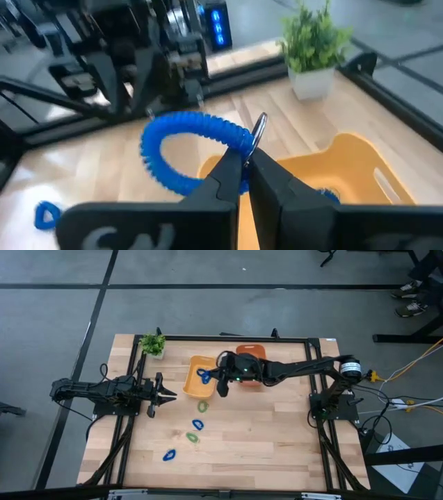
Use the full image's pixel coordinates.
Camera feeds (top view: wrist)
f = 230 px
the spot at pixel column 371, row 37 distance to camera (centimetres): 228
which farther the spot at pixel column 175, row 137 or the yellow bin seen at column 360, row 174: spot at pixel column 175, row 137
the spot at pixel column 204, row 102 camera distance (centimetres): 55
